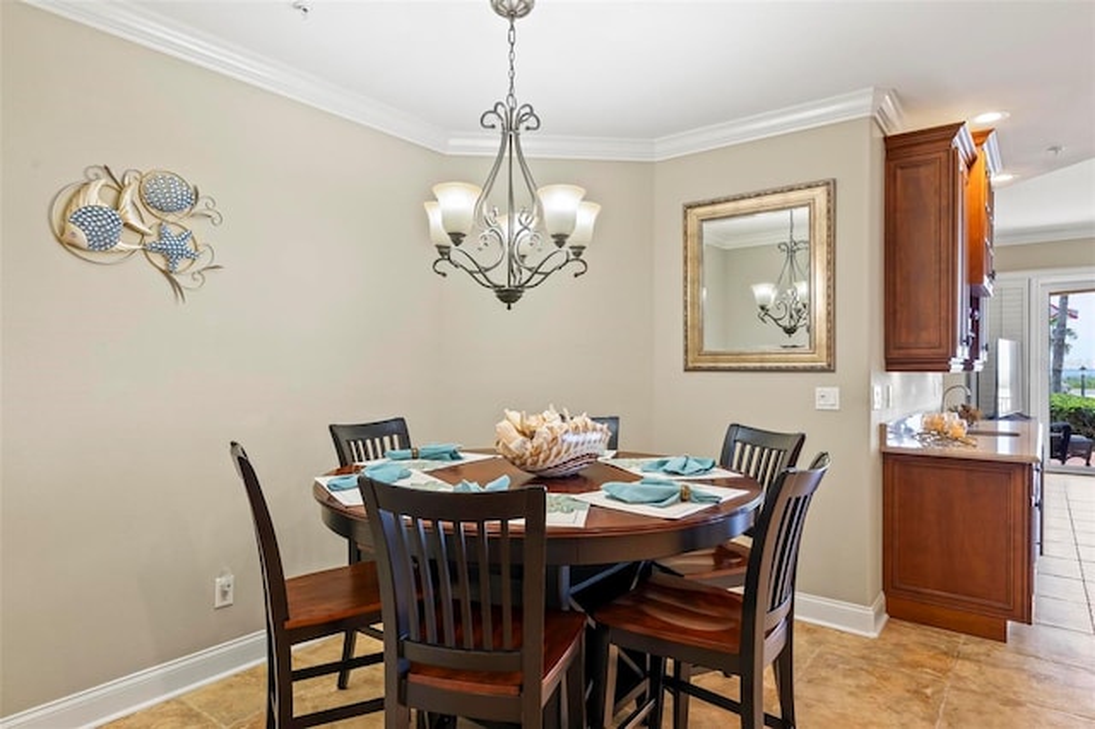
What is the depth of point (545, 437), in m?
2.041
